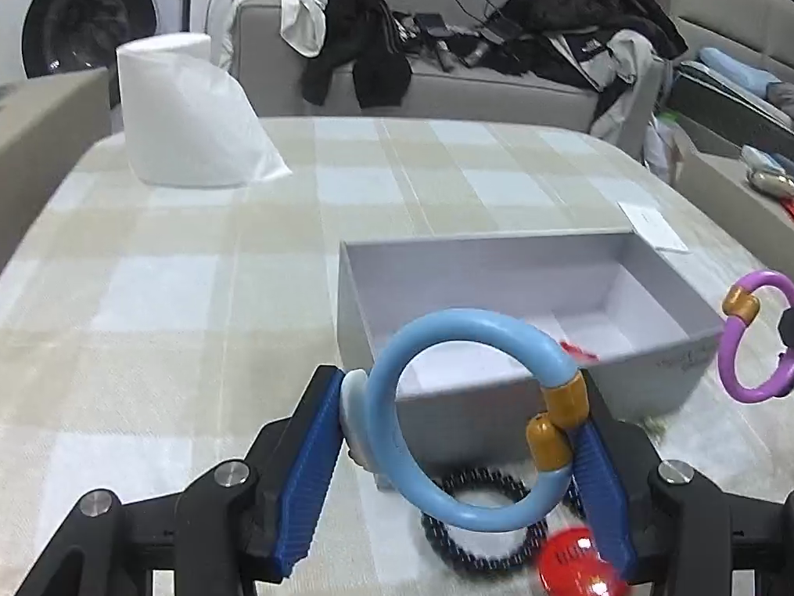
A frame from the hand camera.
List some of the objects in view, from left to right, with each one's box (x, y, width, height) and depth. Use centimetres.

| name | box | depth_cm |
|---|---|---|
| white paper roll | [117, 34, 174, 153] | 34.9 |
| white open box | [337, 231, 387, 237] | 31.2 |
| black bead bracelet | [422, 468, 162, 109] | 16.1 |

